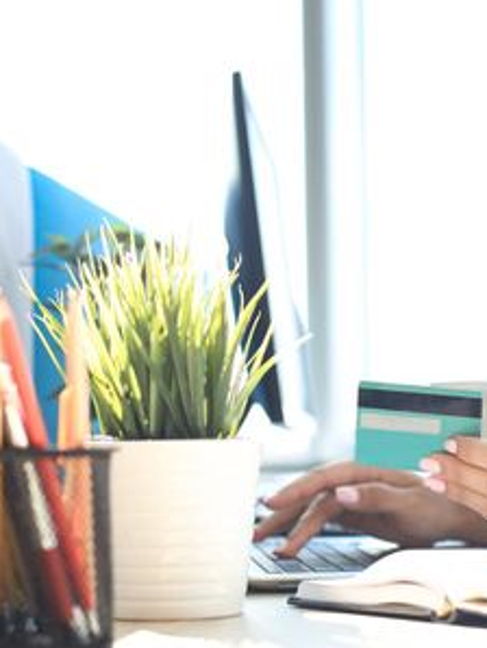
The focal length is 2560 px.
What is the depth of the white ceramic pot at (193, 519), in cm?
151.6
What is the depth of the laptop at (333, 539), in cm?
192.5
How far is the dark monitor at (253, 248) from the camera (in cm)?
242.1
